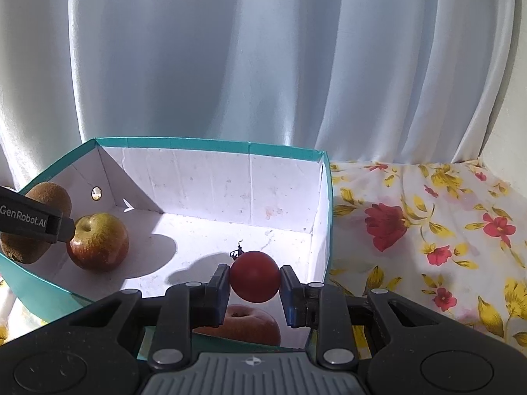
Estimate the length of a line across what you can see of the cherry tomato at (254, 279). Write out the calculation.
Actual size ≈ 2.5 cm
Edges: (254, 251), (254, 302)
Size in the image = 302 - 251 = 51 px
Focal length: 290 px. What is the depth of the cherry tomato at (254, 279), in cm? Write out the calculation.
Distance = focal length × actual size / size in the image = 290 × 2.5 / 51 = 14.2 cm
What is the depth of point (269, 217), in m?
0.34
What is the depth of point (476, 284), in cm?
24.8
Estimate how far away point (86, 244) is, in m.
0.25
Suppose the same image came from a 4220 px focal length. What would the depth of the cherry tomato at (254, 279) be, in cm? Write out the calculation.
Distance = focal length × actual size / size in the image = 4220 × 2.5 / 51 = 206.9 cm
